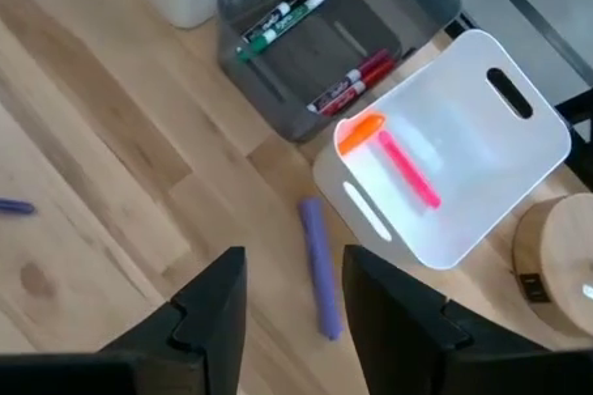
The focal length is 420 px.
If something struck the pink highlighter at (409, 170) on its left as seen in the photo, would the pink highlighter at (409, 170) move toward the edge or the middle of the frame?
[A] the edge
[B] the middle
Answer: [A]
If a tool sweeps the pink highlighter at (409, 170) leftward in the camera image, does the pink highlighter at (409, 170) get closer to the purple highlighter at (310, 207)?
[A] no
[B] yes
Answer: [B]
